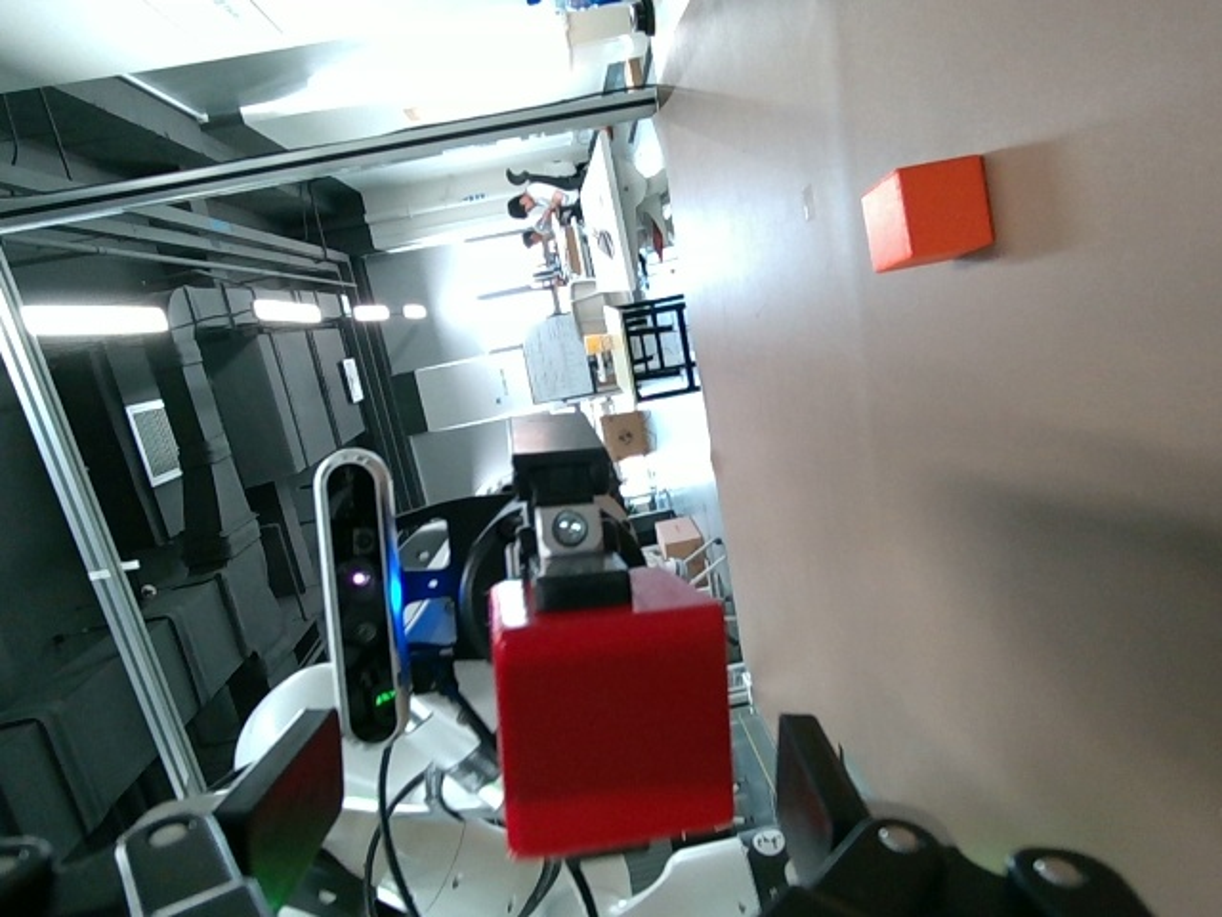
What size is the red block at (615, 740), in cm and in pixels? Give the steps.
Real size ~ 5.3 cm
Edges: (606, 610), (623, 846)
Size in the image = sqrt((623 - 606)**2 + (846 - 610)**2) = 237 px
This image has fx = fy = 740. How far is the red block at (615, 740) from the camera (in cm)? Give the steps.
Depth = focal length * real size / size in the image = 740 * 5.3 / 237 = 16.5 cm
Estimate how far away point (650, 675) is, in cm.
15.9
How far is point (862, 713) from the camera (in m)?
0.79
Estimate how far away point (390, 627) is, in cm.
23.6
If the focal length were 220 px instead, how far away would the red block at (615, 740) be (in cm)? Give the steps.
Depth = focal length * real size / size in the image = 220 * 5.3 / 237 = 4.9 cm
